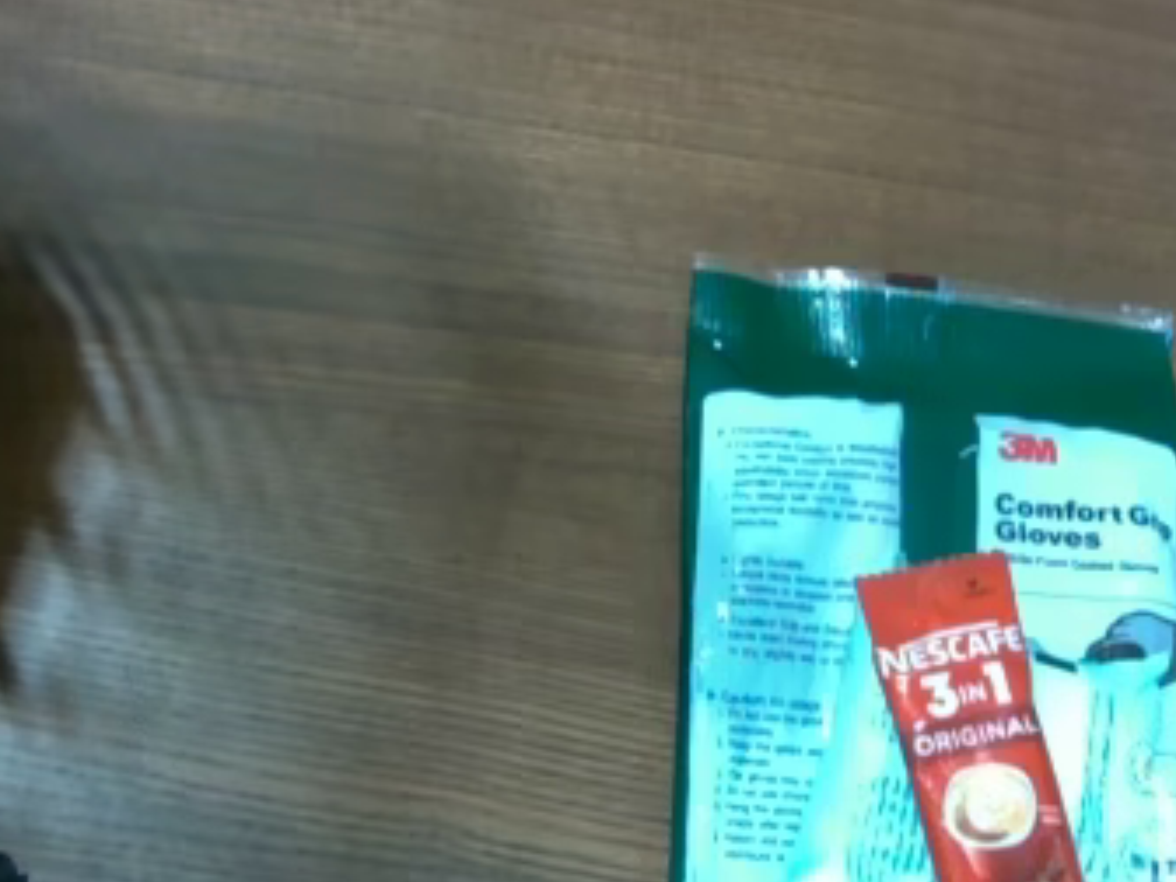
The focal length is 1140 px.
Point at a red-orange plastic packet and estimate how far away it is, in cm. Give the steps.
Pixel: (939, 610)
Opposite edges: (940, 872), (1072, 841)
Apparent size = √((1072 - 940)² + (872 - 841)²) = 136 px
Physical size ≈ 2.7 cm
Distance from the camera = focal length · physical size / apparent size = 1140 · 2.7 / 136 = 22.6 cm
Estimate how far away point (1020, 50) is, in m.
0.359
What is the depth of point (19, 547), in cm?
27.4
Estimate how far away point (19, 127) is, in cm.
31.2
